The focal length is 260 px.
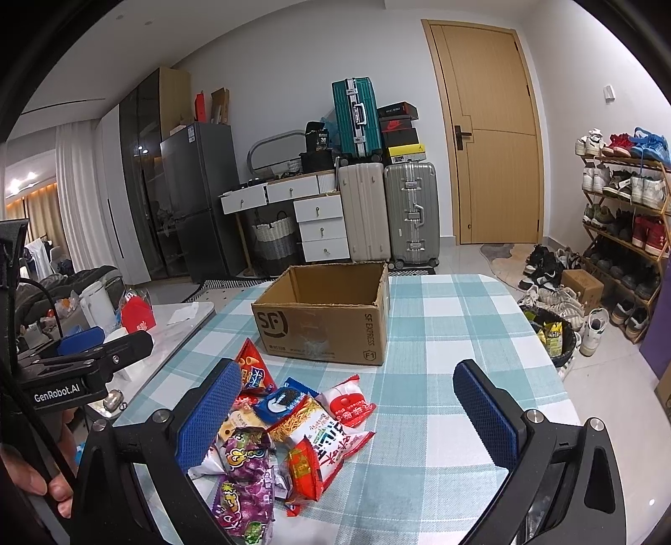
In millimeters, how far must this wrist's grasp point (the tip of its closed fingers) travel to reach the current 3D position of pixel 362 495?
217

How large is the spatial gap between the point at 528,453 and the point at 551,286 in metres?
1.865

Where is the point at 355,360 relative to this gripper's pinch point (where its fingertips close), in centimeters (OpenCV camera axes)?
(1.7, 8.3, 29.9)

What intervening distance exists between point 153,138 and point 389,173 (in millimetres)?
2740

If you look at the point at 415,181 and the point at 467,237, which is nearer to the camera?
the point at 415,181

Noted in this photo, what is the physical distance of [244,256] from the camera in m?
2.491

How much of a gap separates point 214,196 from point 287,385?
7.907 ft

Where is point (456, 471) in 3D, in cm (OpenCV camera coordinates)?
(13.8, 22.6, 23.9)

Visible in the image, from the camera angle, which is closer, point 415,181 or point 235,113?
point 415,181

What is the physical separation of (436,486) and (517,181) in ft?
8.964

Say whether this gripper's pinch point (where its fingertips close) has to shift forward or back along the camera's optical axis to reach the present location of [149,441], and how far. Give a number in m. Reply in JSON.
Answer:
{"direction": "back", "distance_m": 0.081}

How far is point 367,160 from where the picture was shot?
1.811 meters

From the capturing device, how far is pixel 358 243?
78.61 inches

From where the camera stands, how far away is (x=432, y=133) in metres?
1.976

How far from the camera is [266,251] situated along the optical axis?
7.166 ft

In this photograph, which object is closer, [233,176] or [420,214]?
[420,214]

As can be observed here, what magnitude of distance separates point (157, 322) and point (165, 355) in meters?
0.305

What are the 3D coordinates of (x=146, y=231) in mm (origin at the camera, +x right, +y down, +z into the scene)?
(-2614, -772, 2568)

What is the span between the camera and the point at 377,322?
38.3cm

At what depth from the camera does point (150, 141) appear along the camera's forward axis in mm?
1991

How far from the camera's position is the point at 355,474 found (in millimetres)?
250

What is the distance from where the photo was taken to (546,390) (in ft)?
0.981

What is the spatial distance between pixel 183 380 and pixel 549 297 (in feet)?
5.859

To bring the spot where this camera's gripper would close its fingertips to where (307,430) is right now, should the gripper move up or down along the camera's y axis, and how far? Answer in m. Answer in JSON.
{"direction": "down", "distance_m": 0.123}

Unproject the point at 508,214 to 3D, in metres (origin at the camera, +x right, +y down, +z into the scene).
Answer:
(1.660, -0.768, 2.157)
